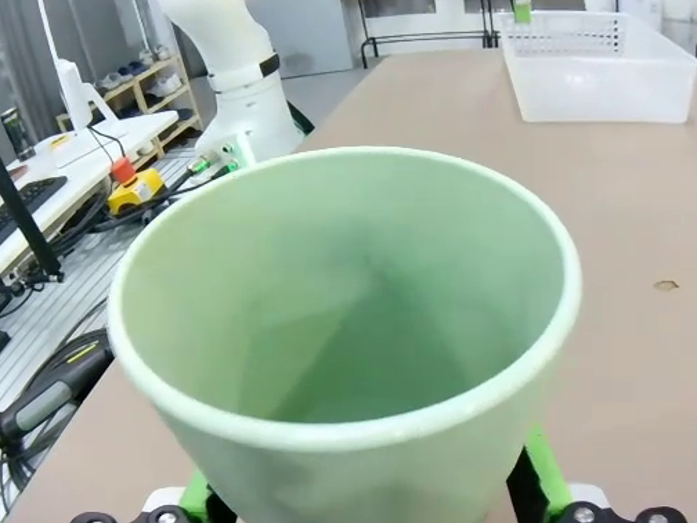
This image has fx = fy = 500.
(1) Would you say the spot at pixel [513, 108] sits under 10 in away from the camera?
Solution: No
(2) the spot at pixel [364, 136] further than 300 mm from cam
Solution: Yes
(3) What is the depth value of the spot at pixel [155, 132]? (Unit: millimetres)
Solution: Depth: 1033 mm.
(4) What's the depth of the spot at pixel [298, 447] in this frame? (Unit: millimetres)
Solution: It's roughly 59 mm from the lens.
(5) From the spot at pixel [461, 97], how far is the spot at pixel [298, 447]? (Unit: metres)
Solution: Roughly 0.591 m.
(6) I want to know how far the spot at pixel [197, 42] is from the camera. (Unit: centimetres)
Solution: The camera is 67.8 cm from the spot at pixel [197, 42].
